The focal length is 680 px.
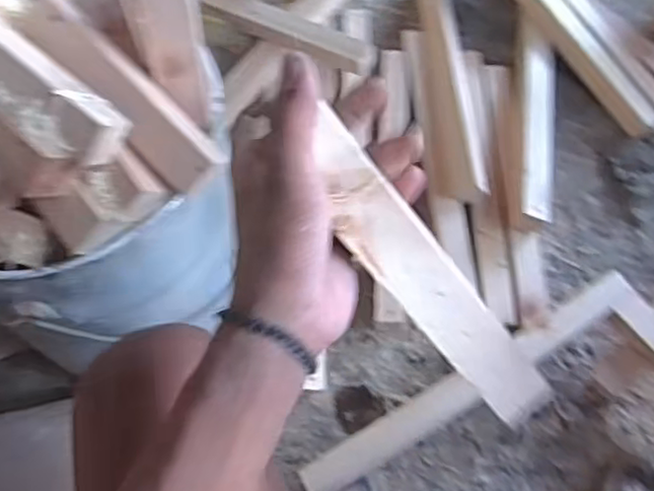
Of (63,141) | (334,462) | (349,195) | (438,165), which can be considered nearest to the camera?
(349,195)

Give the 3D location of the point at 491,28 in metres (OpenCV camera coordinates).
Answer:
(0.267, -0.352, 1.090)

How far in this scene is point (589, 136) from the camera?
0.940 m

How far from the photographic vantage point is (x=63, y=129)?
18.66 inches

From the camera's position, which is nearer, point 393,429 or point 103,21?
point 103,21

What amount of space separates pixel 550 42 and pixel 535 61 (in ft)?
0.165

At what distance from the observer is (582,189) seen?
3.048 feet

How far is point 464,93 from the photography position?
956 mm

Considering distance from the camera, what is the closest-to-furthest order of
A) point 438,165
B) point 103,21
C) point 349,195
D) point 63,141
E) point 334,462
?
point 349,195
point 63,141
point 103,21
point 334,462
point 438,165

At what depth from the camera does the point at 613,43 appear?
99.0cm

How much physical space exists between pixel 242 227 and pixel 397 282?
87mm

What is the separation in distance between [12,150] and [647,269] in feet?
2.446

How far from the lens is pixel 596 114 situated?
0.958 metres

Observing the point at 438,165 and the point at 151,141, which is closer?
the point at 151,141

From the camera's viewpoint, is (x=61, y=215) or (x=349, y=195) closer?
(x=349, y=195)

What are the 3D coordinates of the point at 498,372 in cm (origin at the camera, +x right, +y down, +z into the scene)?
(9.9, 7.4, 38.9)

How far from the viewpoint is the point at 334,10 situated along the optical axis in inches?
42.06

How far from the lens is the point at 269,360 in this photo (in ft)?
1.035

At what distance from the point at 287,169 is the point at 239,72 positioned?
2.491 feet

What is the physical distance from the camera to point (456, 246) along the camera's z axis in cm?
86.6

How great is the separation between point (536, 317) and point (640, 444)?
0.189 m

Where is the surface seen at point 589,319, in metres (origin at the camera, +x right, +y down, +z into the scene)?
(0.299, 0.084, 0.757)

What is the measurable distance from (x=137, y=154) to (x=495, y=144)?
56.4 centimetres
